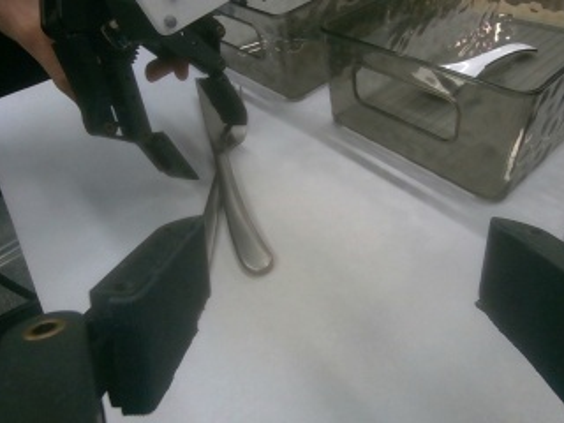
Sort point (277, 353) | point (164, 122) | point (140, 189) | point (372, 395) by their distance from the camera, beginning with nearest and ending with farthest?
point (372, 395)
point (277, 353)
point (140, 189)
point (164, 122)

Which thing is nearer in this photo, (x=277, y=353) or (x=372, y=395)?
(x=372, y=395)

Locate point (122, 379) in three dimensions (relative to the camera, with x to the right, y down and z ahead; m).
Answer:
(-0.029, 0.031, 0.072)

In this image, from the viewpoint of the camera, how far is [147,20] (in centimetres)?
21.0

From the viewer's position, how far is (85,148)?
353 mm

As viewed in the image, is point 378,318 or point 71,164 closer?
point 378,318

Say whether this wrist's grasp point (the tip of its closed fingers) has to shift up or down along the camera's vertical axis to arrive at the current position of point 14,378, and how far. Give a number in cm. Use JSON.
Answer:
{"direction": "down", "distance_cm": 1.7}

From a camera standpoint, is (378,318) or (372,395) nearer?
(372,395)

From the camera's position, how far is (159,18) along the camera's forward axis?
0.680ft

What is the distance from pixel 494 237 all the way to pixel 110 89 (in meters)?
0.218

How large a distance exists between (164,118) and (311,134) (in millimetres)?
145

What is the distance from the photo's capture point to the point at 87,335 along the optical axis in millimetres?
65

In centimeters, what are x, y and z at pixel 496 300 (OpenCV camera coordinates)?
(5.2, 2.1, 8.8)

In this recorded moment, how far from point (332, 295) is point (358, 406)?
5.7cm

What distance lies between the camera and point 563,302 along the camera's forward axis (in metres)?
0.067

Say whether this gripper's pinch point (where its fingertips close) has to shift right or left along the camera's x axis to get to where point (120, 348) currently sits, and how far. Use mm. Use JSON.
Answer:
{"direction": "left", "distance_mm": 46}

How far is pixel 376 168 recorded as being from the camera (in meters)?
0.269

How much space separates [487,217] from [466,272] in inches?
1.72

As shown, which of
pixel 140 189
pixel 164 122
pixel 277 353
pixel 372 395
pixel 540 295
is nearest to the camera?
pixel 540 295

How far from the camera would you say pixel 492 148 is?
20.3 centimetres

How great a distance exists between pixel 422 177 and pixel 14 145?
0.369m

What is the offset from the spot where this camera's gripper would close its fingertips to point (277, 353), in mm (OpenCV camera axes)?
(-19, 63, 78)

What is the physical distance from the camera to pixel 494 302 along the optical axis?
0.089 m

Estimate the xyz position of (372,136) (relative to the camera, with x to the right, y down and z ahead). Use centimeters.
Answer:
(6.8, -5.6, 28.3)

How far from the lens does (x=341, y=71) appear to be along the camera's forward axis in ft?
0.888

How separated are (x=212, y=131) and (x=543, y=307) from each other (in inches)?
11.45

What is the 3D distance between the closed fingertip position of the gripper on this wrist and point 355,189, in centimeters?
15.2
